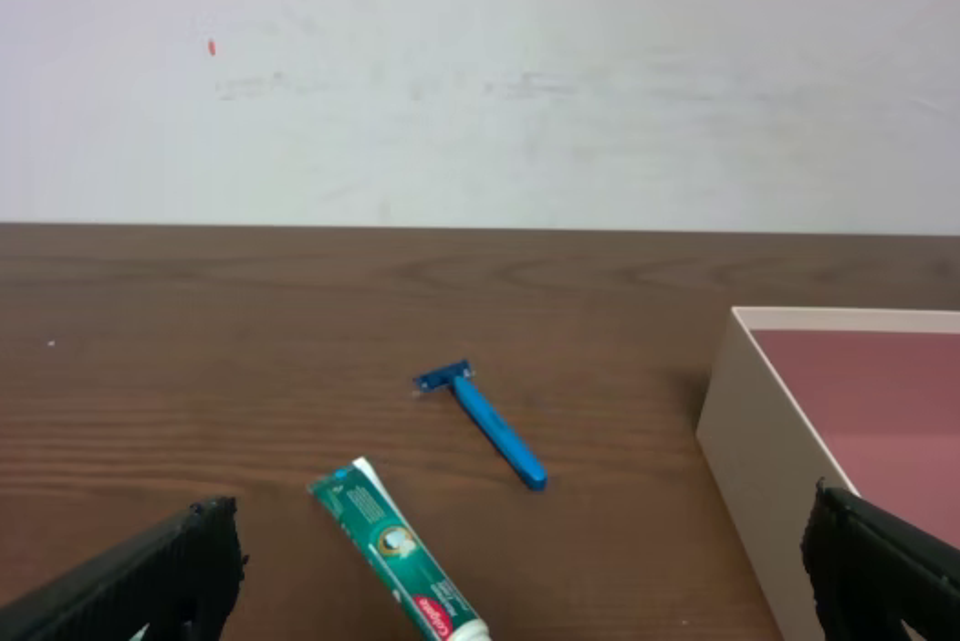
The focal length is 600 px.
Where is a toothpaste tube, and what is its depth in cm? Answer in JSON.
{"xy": [351, 493], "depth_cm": 29.8}
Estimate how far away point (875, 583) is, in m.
0.069
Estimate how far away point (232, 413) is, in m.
0.363
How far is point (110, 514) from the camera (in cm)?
29.6
